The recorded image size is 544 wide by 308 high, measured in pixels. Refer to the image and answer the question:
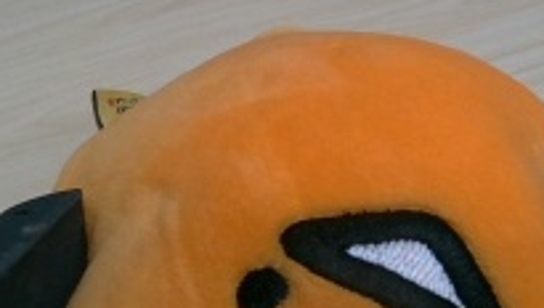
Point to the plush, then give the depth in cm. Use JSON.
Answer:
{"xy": [340, 192], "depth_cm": 8.0}

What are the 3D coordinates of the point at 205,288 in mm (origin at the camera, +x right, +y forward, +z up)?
(-9, 76, -18)

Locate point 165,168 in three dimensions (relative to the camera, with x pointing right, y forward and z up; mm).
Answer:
(-16, 88, -2)

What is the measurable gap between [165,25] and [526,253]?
0.247 m

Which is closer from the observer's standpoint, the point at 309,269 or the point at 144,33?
the point at 309,269

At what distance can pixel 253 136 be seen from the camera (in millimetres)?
86

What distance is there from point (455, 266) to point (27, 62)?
24.2cm

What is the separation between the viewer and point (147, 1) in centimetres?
31.5

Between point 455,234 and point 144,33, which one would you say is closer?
point 455,234

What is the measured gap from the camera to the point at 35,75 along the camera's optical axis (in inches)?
10.20

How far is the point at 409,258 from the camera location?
3.02 inches

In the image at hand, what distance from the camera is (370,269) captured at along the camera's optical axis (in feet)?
0.248

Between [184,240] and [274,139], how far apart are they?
2.0 centimetres

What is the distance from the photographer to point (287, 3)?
0.316 metres

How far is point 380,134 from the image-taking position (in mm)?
85

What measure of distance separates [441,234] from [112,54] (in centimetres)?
22.6

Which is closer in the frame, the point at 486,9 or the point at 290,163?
the point at 290,163

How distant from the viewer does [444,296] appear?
7.5 centimetres
